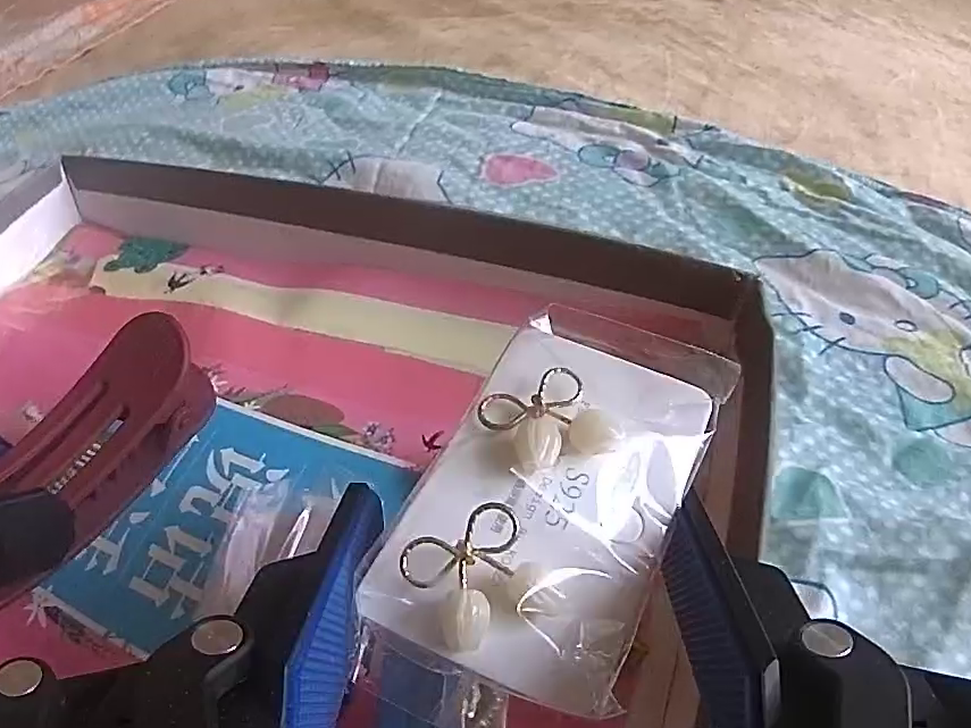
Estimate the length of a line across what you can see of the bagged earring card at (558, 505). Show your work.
Physical size ~ 3.9 cm
Endpoints: (434, 461), (663, 543)
Size in pixels = sqrt((663 - 434)**2 + (543 - 461)**2) = 243 px
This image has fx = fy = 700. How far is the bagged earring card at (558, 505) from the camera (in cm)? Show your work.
Depth = focal length * physical size / size in pixels = 700 * 3.9 / 243 = 11.2 cm
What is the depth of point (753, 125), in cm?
37.6
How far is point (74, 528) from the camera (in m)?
0.123
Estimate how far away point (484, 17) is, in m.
0.493
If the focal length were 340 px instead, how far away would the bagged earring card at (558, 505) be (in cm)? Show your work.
Depth = focal length * physical size / size in pixels = 340 * 3.9 / 243 = 5.5 cm
